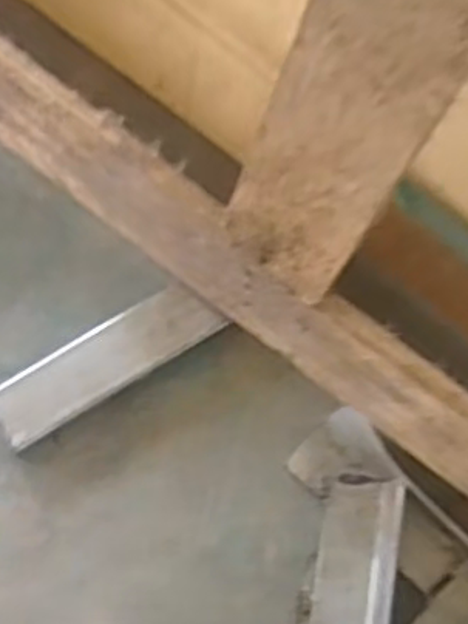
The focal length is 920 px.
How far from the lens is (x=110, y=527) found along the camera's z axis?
698mm

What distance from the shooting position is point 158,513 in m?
0.684

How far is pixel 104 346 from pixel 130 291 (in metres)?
0.058

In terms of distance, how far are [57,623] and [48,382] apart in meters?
0.183

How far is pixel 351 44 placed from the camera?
44.9 cm

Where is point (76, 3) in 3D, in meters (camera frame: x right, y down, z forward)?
(-0.119, -0.229, 0.733)

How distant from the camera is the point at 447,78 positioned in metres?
0.432

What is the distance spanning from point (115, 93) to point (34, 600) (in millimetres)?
425

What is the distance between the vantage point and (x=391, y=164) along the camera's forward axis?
0.485 m

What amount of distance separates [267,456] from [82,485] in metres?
0.146

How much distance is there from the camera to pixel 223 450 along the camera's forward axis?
2.291 feet

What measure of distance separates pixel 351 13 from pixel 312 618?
1.446 feet

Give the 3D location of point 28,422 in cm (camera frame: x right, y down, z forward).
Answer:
(-15.2, 8.3, 67.5)

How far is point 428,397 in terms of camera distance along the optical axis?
0.613 metres

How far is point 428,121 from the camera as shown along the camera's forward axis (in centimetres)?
45.8

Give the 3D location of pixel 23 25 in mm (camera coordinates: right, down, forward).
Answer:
(-173, -231, 795)

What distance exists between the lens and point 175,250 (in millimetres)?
660
